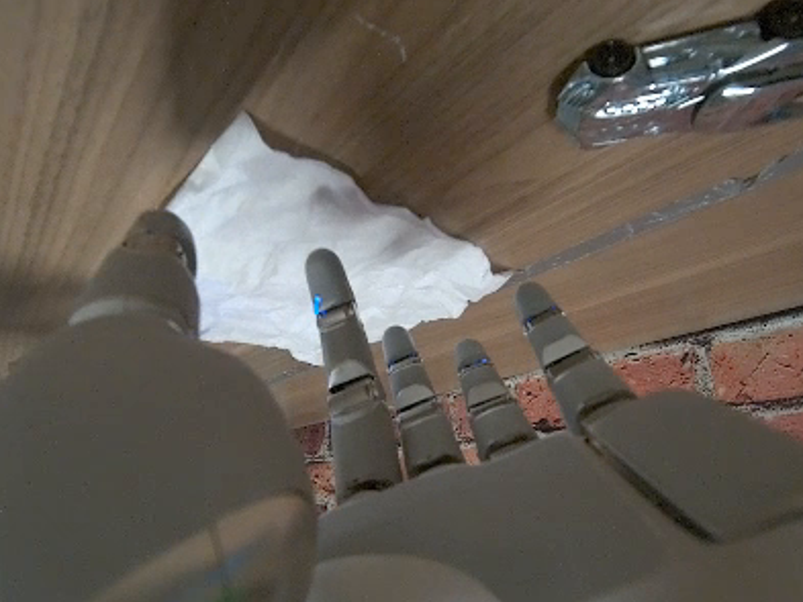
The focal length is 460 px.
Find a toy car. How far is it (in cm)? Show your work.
Location: (718, 78)
Edge pixels: (703, 30), (727, 129)
Apparent size = √((727 - 703)² + (129 - 30)²) = 102 px
Real size ≈ 2.8 cm
Depth = focal length · real size / apparent size = 460 · 2.8 / 102 = 12.6 cm
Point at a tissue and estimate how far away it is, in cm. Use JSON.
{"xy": [268, 205], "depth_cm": 18.5}
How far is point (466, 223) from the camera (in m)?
0.22
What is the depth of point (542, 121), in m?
0.16
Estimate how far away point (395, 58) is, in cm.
13.1
